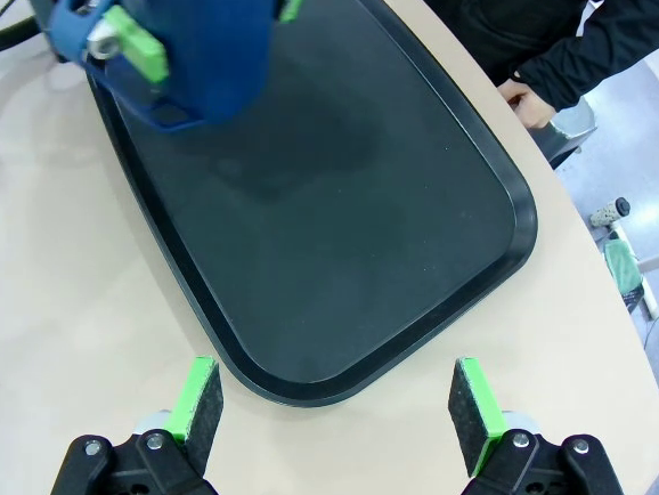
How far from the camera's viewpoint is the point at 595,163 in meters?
1.570

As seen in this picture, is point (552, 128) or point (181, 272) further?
point (552, 128)

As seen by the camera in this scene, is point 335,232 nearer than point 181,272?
No

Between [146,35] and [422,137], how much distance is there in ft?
0.740

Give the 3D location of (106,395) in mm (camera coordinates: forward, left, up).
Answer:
(214, 137, -90)

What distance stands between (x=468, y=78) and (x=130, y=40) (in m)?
0.312

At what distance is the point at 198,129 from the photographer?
27.3 centimetres

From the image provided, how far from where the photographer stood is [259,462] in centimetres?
22.3

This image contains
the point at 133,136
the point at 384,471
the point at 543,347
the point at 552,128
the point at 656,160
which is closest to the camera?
the point at 384,471

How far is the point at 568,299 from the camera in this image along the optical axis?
1.004 feet

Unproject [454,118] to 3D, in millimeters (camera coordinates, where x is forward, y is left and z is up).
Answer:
(326, -106, 110)

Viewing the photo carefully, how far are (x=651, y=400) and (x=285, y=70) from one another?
1.528 feet

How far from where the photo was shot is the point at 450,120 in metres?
0.324

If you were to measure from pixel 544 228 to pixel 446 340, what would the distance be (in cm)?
14.2

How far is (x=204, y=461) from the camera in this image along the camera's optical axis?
0.340ft

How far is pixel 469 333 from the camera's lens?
10.94 inches

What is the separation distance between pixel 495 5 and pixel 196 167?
0.378m

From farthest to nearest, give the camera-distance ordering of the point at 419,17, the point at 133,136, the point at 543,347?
1. the point at 419,17
2. the point at 543,347
3. the point at 133,136

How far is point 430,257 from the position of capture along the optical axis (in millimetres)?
283

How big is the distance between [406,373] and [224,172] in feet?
0.596

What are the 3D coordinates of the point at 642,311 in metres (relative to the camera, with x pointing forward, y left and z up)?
(1.406, -1.370, -0.278)

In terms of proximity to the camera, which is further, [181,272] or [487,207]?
[487,207]

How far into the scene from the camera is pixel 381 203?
286 millimetres
